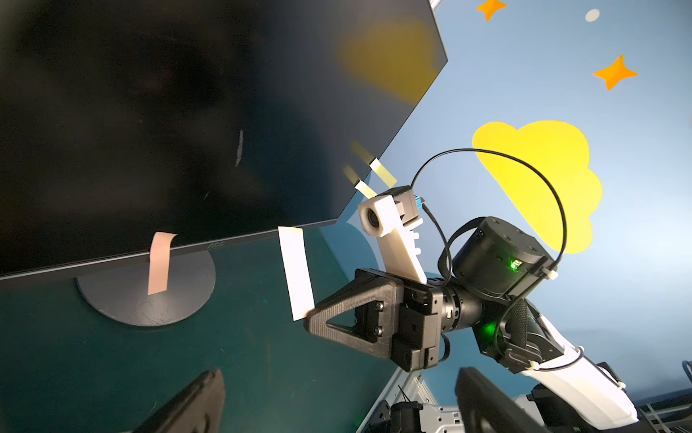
Still short of the pink sticky note at pixel x=159, y=253 after the jaws advance 3 inches straight ahead? Write 1 for yes and 0 for no. Answer: 1
is the pink sticky note at pixel x=159, y=253 on the gripper's right side
Write 1 for yes and 0 for no. Answer: 0
